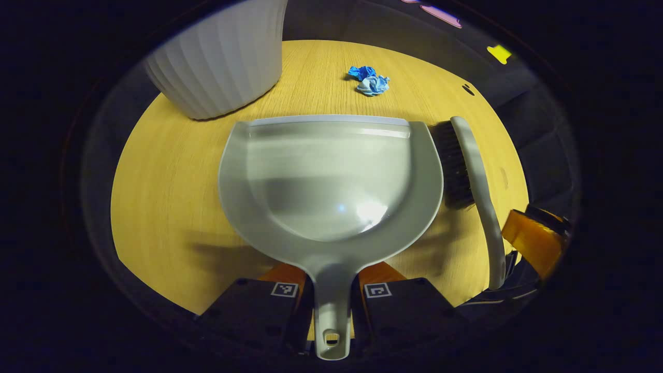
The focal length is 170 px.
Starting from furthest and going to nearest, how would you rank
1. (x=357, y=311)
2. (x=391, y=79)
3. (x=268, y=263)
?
(x=391, y=79) → (x=268, y=263) → (x=357, y=311)

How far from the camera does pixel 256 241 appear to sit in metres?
0.115

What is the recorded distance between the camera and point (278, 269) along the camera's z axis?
10.0 cm

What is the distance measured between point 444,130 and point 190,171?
38.2 centimetres

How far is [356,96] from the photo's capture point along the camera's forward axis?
214 millimetres

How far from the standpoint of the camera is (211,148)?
173 millimetres

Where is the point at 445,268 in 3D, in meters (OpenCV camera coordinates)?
(0.163, 0.128, 0.169)

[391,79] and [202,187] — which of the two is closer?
[202,187]

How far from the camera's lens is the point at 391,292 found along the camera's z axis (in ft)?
0.214

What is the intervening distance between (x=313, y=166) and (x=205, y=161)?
14.7cm

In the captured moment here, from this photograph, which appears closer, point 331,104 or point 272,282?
point 272,282

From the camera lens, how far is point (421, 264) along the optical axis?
0.169m

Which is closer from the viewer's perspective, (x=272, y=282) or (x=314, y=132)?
(x=272, y=282)

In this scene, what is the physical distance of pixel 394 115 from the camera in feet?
0.702

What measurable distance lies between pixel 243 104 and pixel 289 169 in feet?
0.455

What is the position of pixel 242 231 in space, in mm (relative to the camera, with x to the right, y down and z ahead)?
(-71, 38, 114)

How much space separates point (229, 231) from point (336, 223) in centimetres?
12.2

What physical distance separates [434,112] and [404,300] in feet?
1.050

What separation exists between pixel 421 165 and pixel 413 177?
0.016 metres

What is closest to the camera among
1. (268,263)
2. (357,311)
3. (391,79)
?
(357,311)

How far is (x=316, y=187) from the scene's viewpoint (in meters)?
0.159

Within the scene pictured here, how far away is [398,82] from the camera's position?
0.775 feet

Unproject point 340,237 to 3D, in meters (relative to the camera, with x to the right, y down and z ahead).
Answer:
(0.008, 0.049, 0.144)
